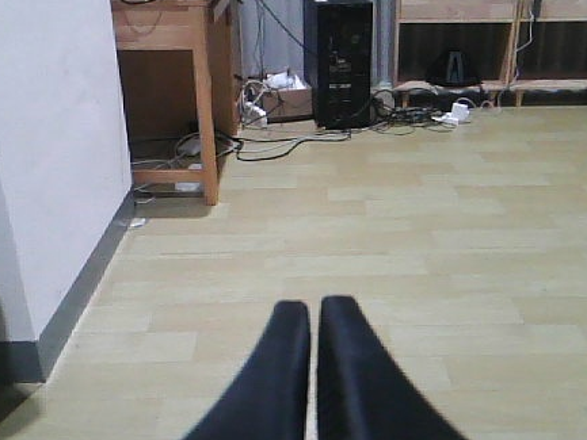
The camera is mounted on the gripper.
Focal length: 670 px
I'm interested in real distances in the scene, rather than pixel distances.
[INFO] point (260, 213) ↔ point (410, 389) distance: 225cm.
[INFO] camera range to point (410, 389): 9cm.
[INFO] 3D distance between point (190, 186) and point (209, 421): 252cm.
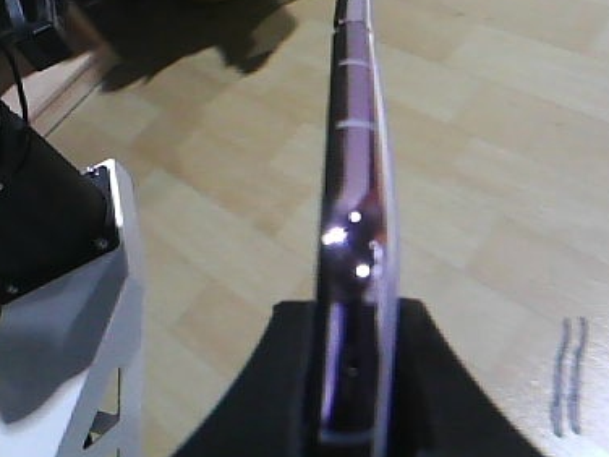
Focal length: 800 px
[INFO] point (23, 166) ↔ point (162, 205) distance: 118cm.
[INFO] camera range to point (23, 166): 52cm.
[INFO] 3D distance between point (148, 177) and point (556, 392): 97cm.
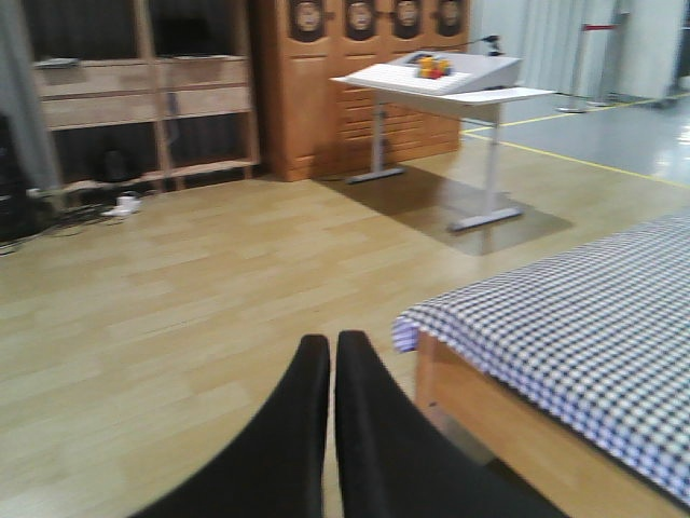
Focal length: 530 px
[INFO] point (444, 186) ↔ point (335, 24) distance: 123cm.
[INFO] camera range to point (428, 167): 388cm.
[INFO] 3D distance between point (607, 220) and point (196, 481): 319cm.
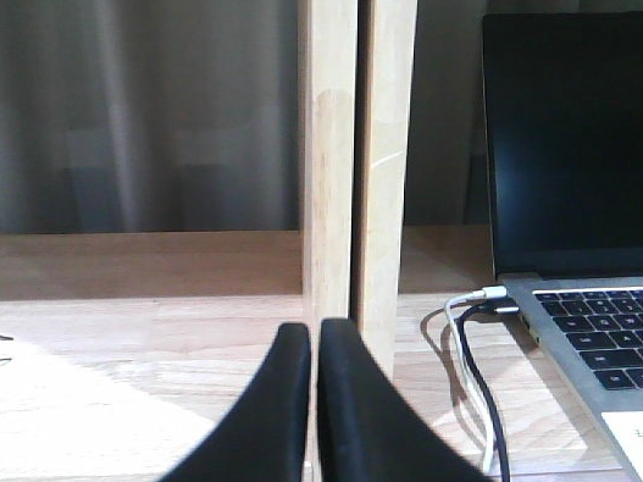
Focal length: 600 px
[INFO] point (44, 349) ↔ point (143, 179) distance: 27cm.
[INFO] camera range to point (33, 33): 58cm.
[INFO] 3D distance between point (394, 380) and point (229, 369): 11cm.
